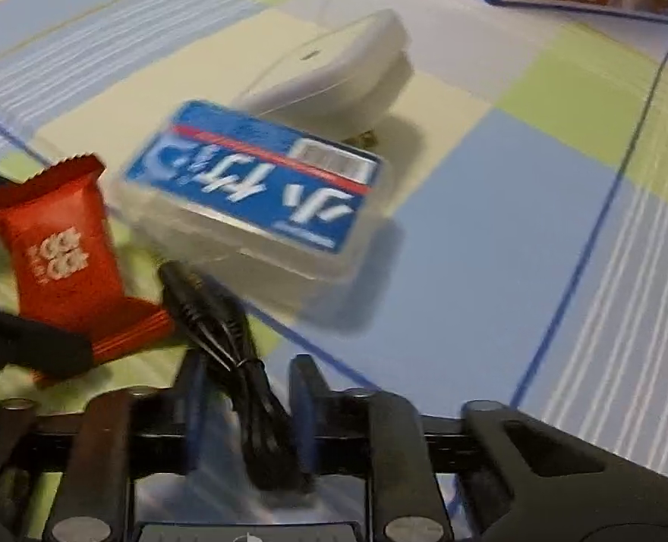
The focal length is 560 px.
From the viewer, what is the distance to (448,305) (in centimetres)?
19.6

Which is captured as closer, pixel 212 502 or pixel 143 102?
pixel 212 502

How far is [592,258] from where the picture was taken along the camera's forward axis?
0.220 meters

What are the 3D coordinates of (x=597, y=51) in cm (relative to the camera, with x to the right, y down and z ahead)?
(18.7, -14.5, 34.2)

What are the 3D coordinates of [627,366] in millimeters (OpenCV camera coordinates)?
(111, 37, 190)

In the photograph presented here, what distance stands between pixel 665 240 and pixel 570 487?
0.213 metres

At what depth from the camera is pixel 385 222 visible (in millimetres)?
215

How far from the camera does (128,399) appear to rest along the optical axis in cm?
9.2

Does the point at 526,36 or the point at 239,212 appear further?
the point at 526,36

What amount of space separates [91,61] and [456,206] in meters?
0.193

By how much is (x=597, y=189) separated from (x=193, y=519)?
0.221m

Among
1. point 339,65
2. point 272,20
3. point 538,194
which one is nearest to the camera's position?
point 339,65

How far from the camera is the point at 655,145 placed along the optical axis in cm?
28.3

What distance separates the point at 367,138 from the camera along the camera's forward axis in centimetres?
24.4

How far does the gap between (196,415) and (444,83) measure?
0.237 meters

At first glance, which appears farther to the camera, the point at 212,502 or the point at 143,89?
the point at 143,89

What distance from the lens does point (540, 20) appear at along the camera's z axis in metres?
0.358

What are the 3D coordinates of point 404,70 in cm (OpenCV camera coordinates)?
(3.0, -7.8, 21.3)

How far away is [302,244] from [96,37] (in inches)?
7.82

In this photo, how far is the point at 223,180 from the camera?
173 mm

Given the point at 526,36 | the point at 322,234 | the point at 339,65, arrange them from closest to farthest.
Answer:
the point at 322,234, the point at 339,65, the point at 526,36

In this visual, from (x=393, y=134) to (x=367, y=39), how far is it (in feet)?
0.196

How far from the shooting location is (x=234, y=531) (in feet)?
0.194
